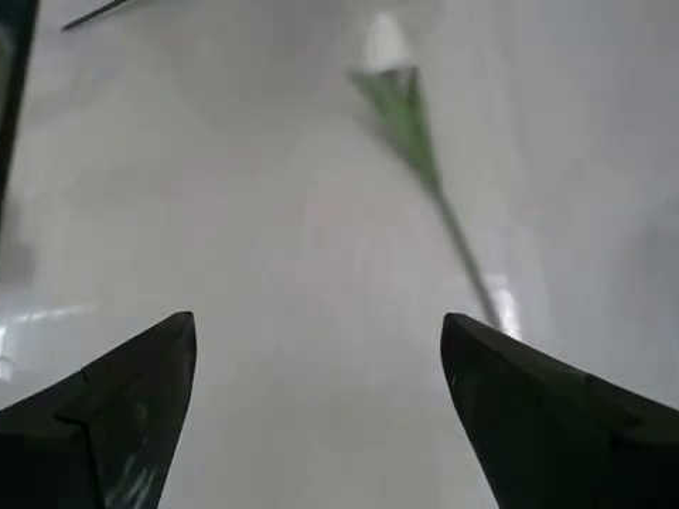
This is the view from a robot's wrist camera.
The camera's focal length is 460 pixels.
the white tulip at pixel (389, 51) approach-axis distance ahead of gripper ... 252 millimetres
side offset from the fingertips to the white tulip at pixel (389, 51) ... 66 millimetres to the right
gripper-frame vertical shift to the white tulip at pixel (389, 51) ... 78 millimetres up
